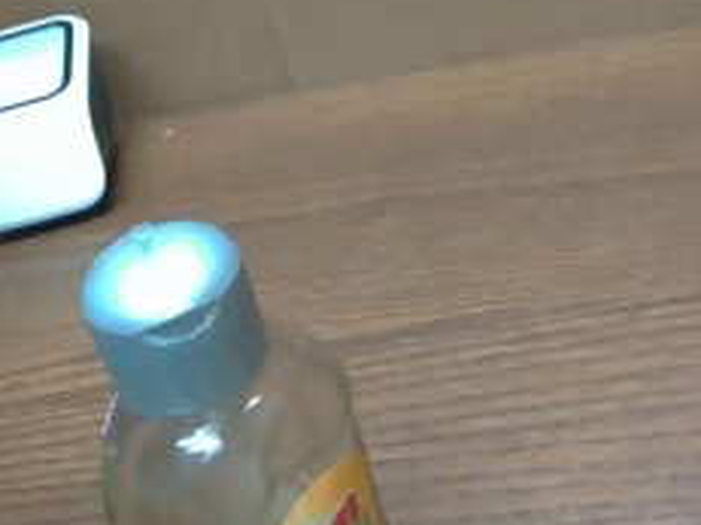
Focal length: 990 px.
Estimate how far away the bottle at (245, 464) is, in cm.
19.9
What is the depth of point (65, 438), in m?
0.399
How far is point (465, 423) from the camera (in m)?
0.350
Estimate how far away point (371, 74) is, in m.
0.638
